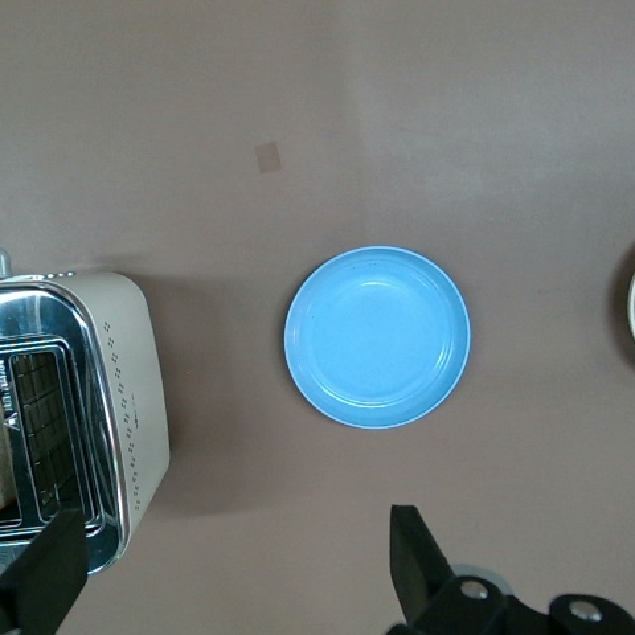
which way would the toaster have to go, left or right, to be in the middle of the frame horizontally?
Right.

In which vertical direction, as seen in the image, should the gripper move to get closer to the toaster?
Up.

